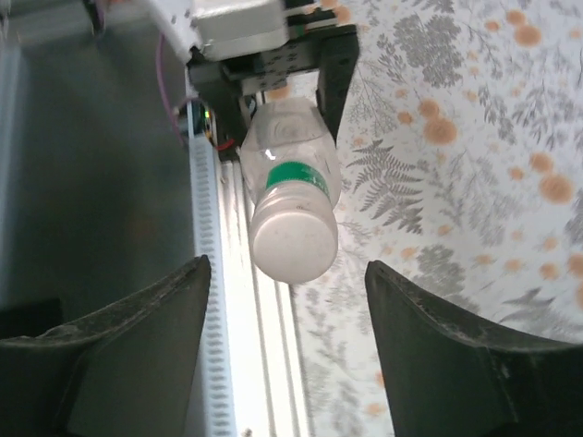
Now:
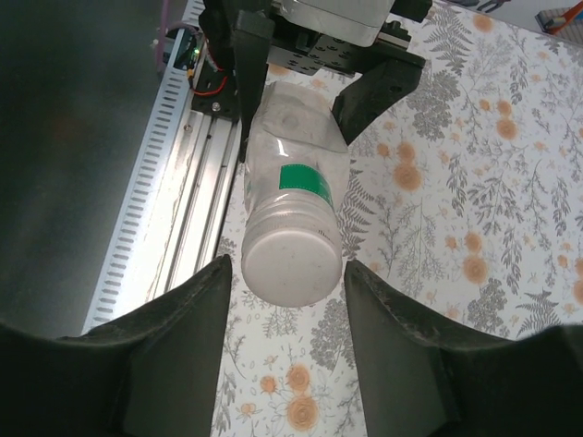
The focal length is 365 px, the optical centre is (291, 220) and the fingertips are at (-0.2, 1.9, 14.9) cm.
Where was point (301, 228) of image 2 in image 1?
[283, 210]
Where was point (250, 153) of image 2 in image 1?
[247, 174]
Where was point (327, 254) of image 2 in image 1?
[315, 223]
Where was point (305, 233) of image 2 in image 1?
[287, 213]
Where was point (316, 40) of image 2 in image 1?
[261, 59]
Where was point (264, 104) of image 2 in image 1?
[249, 131]
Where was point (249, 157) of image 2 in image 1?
[247, 177]
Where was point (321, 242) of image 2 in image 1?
[305, 215]
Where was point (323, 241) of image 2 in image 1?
[306, 214]
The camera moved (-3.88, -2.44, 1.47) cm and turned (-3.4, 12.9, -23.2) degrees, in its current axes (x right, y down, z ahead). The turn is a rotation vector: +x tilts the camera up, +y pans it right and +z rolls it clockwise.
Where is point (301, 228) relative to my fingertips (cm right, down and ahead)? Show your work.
Match in image 1: (283, 210)
Lens distortion: small
Corrected for the turn = (283, 210) rotated by (3.4, -12.9, 23.2) degrees = (210, 169)
Disparity in x = 210 - 301 = -91 px
Pixels from centre = 210 - 291 = -81 px
Depth = (focal length * move right - pixels from centre * move ahead) / disparity = (365 * (-3.88) - (-81) * 1.47) / (-91) = (-1416.2 - (-119.07)) / (-91) = -1297.13 / (-91) = 14.3 cm
Right of the camera = (x - centre x) * depth / focal length = (301 - 291) * 14.3 / 365 = 0.4 cm
Down from the camera = (y - centre y) * depth / focal length = (228 - 220) * 14.3 / 365 = 0.3 cm
From the fingertips = (right, down, depth) - fingertips = (0.4, 0.3, 14.3) - (-0.2, 1.9, 14.9) = (0.6, -1.6, -0.6) cm
Between the fingers? maybe
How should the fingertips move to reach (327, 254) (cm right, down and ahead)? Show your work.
Match in image 1: (315, 223)
Lens distortion: small
Corrected for the turn = (315, 223) rotated by (3.4, -12.9, 23.2) degrees = (236, 194)
Disparity in x = 236 - 327 = -91 px
Pixels from centre = 236 - 291 = -55 px
Depth = (focal length * move right - pixels from centre * move ahead) / disparity = (365 * (-3.88) - (-55) * 1.47) / (-91) = (-1416.2 - (-80.85)) / (-91) = -1335.35 / (-91) = 14.7 cm
Right of the camera = (x - centre x) * depth / focal length = (327 - 291) * 14.7 / 365 = 1.4 cm
Down from the camera = (y - centre y) * depth / focal length = (254 - 220) * 14.7 / 365 = 1.4 cm
From the fingertips = (right, down, depth) - fingertips = (1.4, 1.4, 14.7) - (-0.2, 1.9, 14.9) = (1.6, -0.5, -0.2) cm
Between the fingers? yes
